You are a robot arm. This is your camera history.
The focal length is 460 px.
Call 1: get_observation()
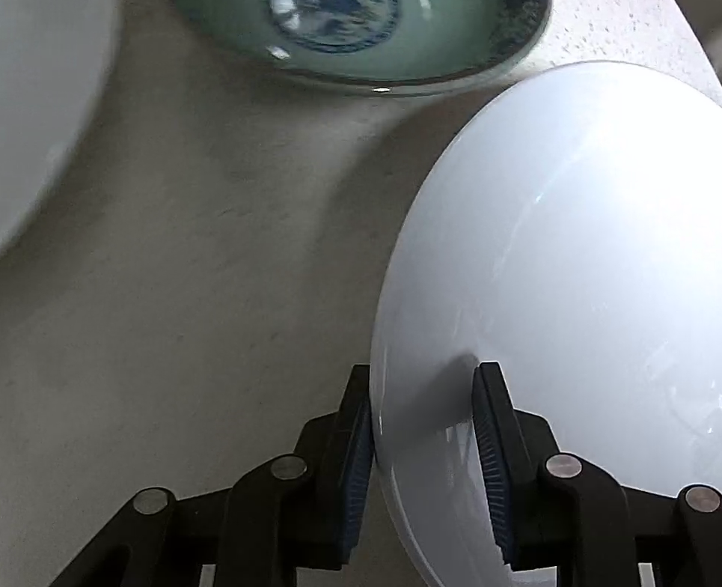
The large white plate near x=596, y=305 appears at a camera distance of 5.5 inches.
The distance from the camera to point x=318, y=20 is 6.2 inches.
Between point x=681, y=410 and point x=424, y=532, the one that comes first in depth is point x=424, y=532.
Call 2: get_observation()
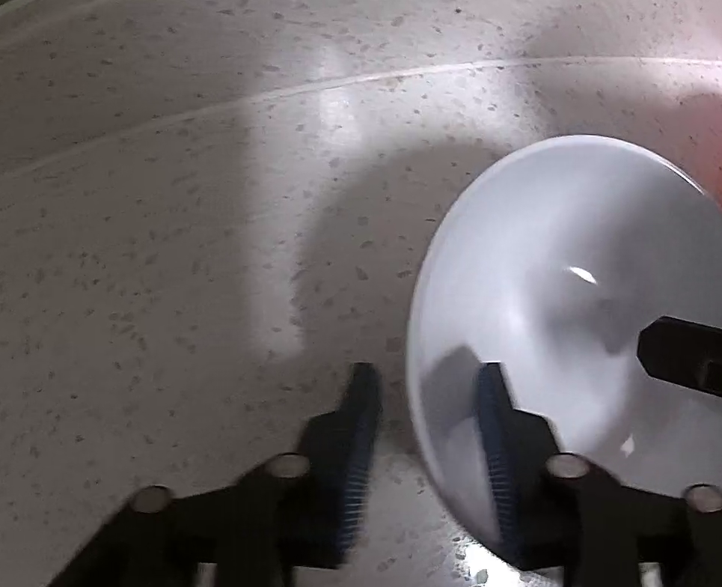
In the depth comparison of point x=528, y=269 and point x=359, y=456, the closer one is point x=359, y=456.
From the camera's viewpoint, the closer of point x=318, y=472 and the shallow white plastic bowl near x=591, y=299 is point x=318, y=472.
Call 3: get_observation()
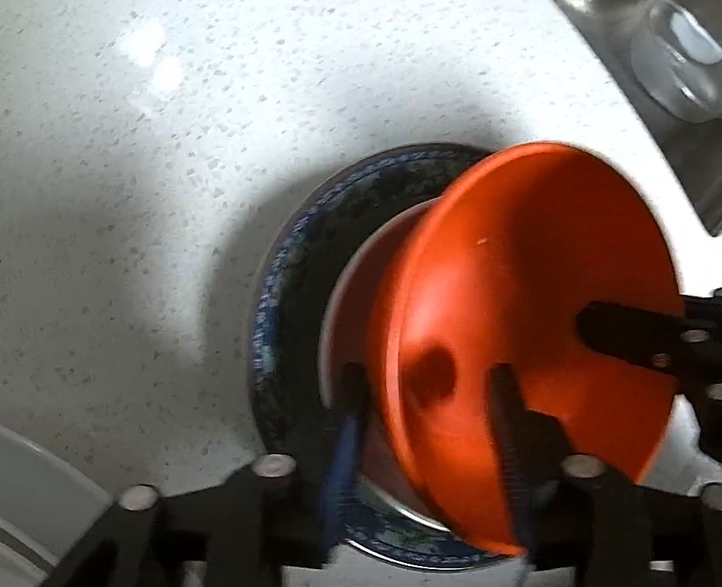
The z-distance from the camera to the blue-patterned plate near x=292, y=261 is 5.7 inches.
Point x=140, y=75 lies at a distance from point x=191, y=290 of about 3.9 inches.
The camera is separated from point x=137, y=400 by 5.9 inches.
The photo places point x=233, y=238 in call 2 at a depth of 6.0 inches.
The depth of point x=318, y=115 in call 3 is 7.3 inches.
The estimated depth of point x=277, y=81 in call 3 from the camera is 7.2 inches.
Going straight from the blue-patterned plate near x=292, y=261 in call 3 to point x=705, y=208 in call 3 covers 13.1 inches.
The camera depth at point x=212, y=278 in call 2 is 5.8 inches.
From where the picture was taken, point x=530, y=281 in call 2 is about 5.6 inches away.
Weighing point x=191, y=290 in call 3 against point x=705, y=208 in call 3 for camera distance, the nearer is point x=191, y=290 in call 3.
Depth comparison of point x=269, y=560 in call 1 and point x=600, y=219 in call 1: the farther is point x=600, y=219 in call 1.
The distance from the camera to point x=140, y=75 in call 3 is 6.7 inches.
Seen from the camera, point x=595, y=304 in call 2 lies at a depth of 5.7 inches.
